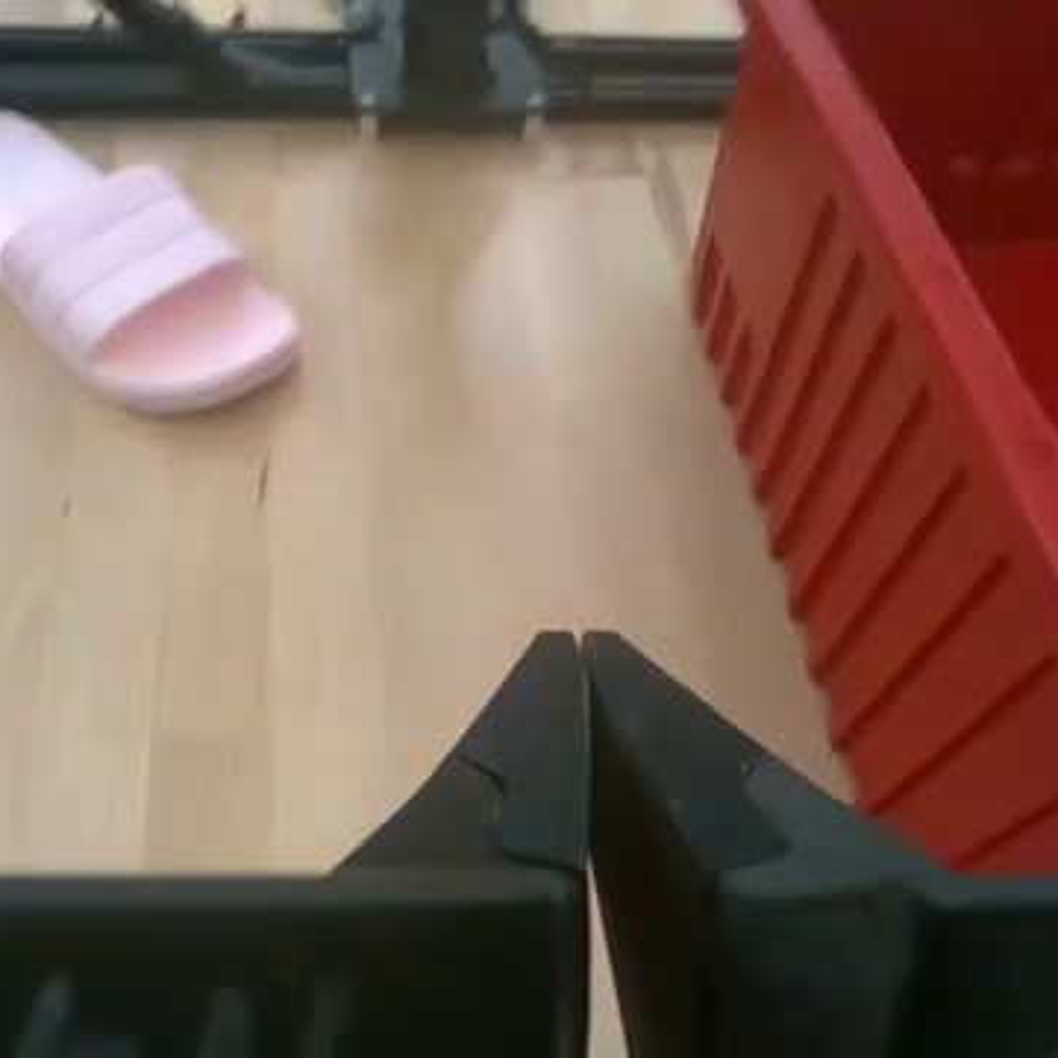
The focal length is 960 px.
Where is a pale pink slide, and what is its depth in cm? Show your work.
Pixel: (95, 245)
Opposite edges: (33, 321), (177, 186)
Span in pixels = sqrt((177 - 33)**2 + (321 - 186)**2) = 197 px
Real span ~ 9.8 cm
Depth = focal length * real span / span in pixels = 960 * 9.8 / 197 = 47.8 cm
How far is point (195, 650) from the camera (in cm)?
40.8
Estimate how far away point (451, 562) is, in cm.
44.4
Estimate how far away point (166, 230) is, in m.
0.463
